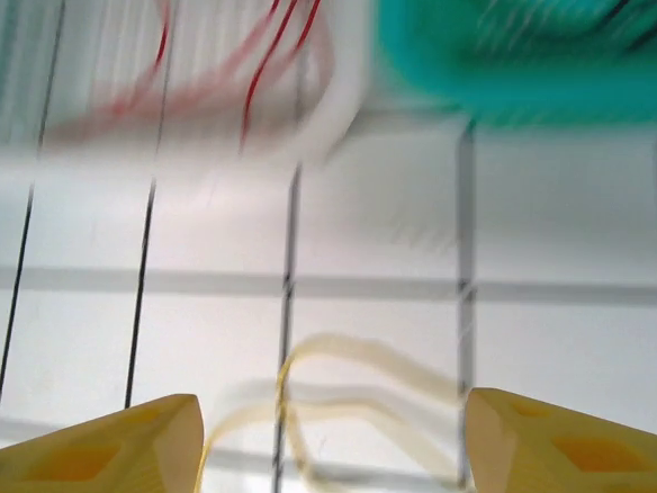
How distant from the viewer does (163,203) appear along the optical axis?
0.947 ft

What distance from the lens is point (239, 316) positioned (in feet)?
0.86

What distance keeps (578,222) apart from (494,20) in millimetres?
124

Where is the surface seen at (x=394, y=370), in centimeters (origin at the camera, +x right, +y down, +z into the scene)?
(3.5, 6.7, 23.8)

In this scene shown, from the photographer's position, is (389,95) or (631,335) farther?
(389,95)

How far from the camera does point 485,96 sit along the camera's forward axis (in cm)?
14.9

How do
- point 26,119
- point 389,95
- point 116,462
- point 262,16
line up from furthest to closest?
point 26,119, point 262,16, point 389,95, point 116,462

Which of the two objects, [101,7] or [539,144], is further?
[101,7]

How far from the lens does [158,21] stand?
31.2 centimetres

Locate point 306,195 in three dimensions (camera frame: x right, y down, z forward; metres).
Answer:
(-0.013, -0.031, 0.268)

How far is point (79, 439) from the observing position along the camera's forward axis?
2.80 inches

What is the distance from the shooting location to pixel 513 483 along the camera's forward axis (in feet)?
0.23

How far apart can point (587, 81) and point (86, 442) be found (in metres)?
0.16

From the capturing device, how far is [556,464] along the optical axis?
0.06 m

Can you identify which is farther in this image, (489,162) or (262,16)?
(262,16)

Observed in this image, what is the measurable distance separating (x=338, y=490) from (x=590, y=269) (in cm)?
17.4

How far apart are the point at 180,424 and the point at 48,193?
29.6 cm

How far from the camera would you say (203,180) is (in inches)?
11.22

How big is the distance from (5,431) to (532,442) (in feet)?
1.11

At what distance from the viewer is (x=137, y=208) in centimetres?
29.2

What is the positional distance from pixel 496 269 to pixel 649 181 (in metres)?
0.09

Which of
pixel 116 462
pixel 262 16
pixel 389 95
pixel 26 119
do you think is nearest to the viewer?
pixel 116 462

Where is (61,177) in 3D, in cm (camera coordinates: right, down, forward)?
(-19.0, -4.9, 31.1)
